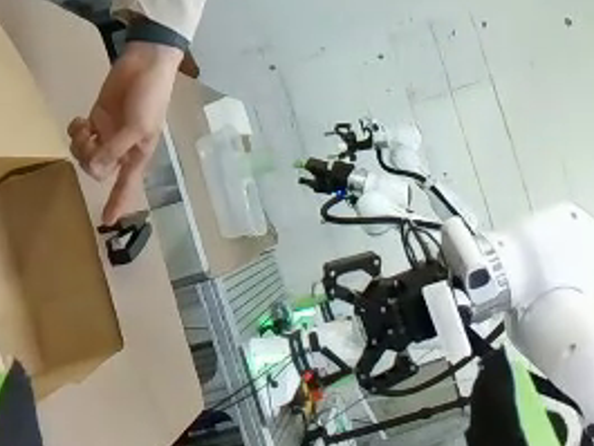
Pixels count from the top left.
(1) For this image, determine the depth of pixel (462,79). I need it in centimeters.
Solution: 329.8 cm
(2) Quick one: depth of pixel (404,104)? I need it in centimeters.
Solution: 332.3 cm
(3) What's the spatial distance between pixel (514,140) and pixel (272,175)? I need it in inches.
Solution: 40.4 in
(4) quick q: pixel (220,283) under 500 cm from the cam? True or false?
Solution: True
